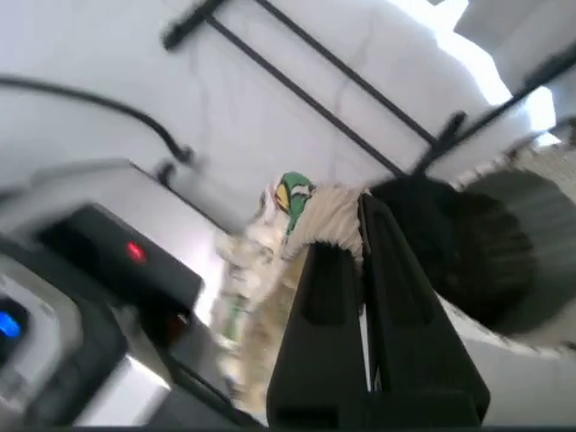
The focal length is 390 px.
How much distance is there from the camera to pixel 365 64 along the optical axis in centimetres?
106.9

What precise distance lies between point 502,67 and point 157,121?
93.6 cm

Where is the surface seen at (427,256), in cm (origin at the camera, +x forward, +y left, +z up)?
(55.6, -20.7, -5.9)

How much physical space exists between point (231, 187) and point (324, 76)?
40.1cm

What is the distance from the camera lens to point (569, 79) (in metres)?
0.953

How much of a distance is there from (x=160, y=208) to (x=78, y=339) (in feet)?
0.991

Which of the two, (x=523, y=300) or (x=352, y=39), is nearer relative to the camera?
(x=523, y=300)

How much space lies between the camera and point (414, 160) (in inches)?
40.75

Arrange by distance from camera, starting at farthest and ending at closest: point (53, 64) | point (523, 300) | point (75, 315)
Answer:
point (53, 64), point (523, 300), point (75, 315)

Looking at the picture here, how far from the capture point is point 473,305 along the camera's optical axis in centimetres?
90.0

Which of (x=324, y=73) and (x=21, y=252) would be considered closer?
(x=21, y=252)

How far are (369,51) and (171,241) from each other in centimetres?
77.1

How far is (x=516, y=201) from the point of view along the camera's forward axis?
2.746ft

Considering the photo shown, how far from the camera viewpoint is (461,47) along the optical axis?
3.503 ft

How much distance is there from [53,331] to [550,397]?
114.8 cm

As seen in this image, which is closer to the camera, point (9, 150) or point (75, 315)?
point (75, 315)

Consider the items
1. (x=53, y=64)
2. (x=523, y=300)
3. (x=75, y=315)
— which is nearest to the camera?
(x=75, y=315)

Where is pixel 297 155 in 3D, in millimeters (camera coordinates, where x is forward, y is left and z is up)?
(1007, -26, 157)

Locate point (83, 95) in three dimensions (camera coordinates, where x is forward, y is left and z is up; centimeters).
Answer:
(97.3, 49.3, 29.3)

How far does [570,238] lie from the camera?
2.569ft

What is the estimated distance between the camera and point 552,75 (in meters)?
0.559

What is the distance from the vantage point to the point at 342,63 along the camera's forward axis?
3.481 feet

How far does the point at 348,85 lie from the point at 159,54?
0.500 meters
